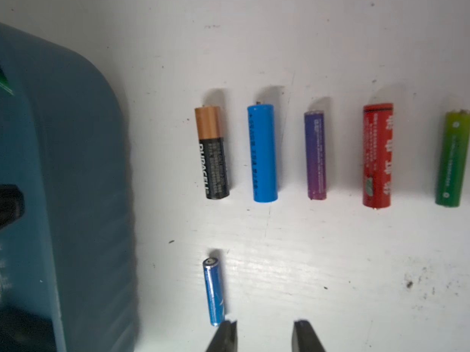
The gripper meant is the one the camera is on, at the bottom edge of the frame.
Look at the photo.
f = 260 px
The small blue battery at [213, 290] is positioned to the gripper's left.
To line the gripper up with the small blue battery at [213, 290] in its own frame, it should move 0.029 m left and 0.039 m down.
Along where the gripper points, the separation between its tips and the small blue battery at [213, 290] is 0.057 m.
